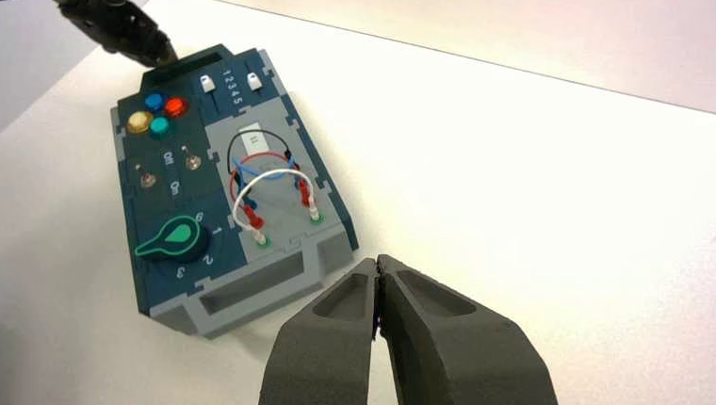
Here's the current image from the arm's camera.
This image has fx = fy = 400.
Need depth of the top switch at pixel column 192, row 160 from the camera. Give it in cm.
Around 46.1 centimetres.

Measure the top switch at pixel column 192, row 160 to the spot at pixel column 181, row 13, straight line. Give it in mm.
Around 460 millimetres.

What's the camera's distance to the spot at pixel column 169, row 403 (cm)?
Around 40.8 centimetres.

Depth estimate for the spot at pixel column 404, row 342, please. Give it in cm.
Around 10.7 centimetres.

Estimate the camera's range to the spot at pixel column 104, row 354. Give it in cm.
Around 44.1 centimetres.

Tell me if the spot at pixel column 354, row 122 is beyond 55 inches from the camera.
Nope.

